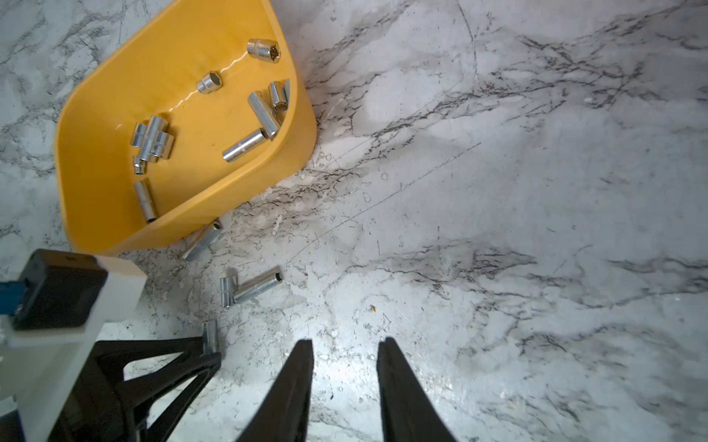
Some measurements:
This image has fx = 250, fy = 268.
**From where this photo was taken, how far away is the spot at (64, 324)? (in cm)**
12.8 cm

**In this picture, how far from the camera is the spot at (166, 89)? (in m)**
0.263 m

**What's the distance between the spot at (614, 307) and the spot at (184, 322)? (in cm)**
35.1 cm

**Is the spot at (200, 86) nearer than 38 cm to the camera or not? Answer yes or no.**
yes

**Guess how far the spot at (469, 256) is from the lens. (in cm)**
18.4 cm

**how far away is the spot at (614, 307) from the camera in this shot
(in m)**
0.157 m

